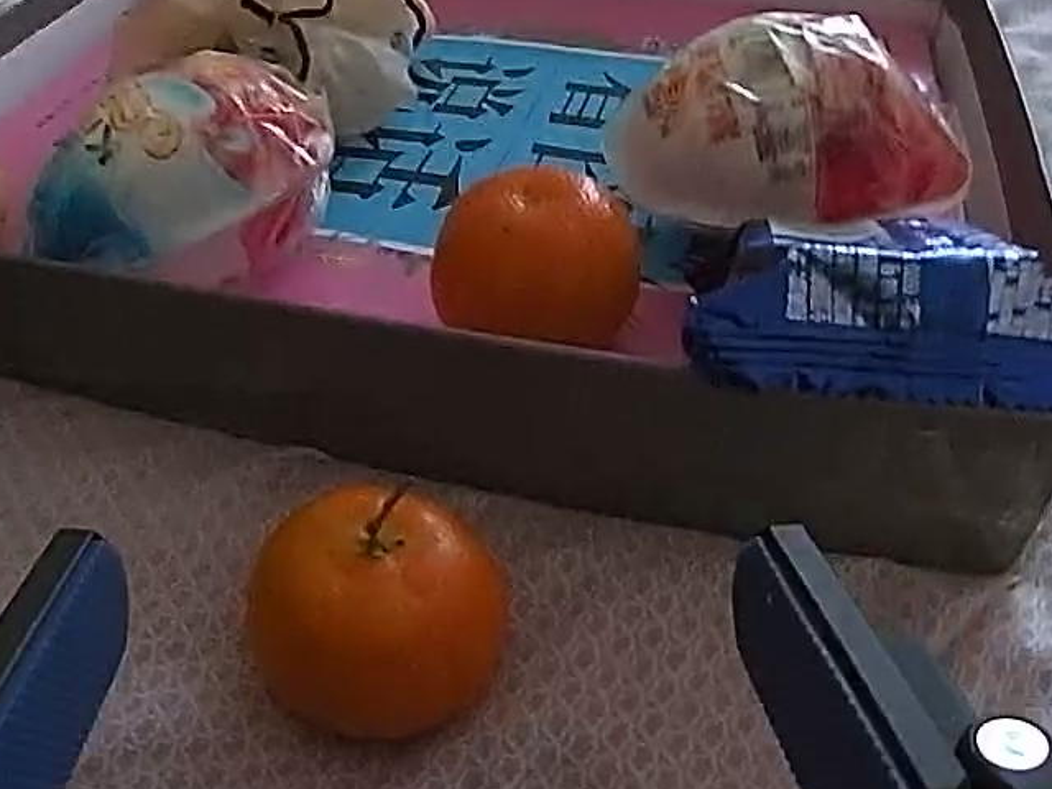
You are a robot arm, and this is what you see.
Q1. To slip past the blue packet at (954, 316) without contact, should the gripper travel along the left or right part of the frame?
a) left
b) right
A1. a

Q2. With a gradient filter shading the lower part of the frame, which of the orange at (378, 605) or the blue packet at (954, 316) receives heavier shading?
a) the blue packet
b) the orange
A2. b

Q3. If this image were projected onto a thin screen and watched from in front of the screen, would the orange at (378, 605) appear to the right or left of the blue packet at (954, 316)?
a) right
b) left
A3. b

